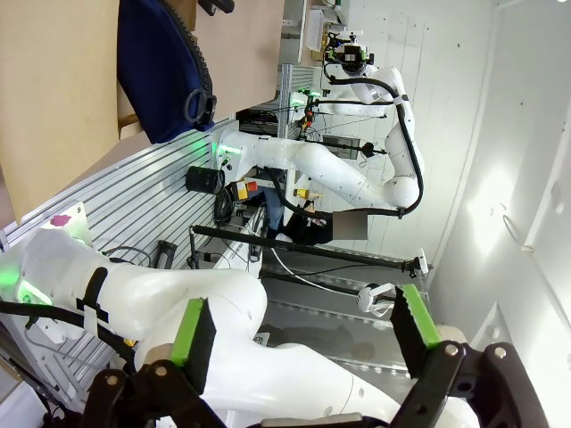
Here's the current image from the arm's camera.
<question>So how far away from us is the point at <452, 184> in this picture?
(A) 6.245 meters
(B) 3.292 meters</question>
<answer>(B)</answer>
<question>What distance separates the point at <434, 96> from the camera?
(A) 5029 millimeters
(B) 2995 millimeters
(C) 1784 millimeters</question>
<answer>(B)</answer>
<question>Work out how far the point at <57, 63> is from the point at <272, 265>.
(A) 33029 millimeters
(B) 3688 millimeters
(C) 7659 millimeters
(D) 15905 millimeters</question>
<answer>(B)</answer>
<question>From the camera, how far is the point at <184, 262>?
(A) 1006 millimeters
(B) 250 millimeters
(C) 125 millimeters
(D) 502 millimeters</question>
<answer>(A)</answer>
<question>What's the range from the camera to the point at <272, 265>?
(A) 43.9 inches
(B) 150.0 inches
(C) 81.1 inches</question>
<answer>(B)</answer>
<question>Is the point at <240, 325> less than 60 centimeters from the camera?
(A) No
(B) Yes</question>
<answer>(B)</answer>
